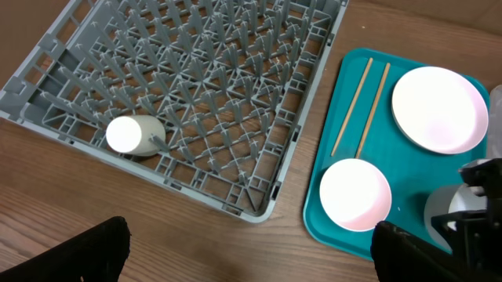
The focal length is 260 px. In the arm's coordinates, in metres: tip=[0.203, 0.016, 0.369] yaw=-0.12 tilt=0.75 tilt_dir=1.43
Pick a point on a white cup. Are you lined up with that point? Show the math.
White cup: pixel (131, 129)
Where the gripper would land if lowered vertically: (244, 222)
Offset right in the image ≈ -0.177 m
Offset up in the image ≈ 0.135 m
Image right, in the arm's axes = (cos(yaw), sin(yaw)) = (cos(-0.12), sin(-0.12)) = (0.993, -0.120)
Image up, in the arm's axes = (-sin(yaw), cos(yaw)) = (0.120, 0.993)
Move = offset right * image right + offset up * image up = -0.177 * (0.993, -0.120) + 0.135 * (0.120, 0.993) = (-0.160, 0.155) m
Target = tip + move = (0.203, 0.016) + (-0.160, 0.155) = (0.043, 0.171) m
Length of the move = sqrt((-0.160)^2 + 0.155^2) = 0.223 m
Lined up (within 0.02 m)? 0.223 >= 0.02, so no
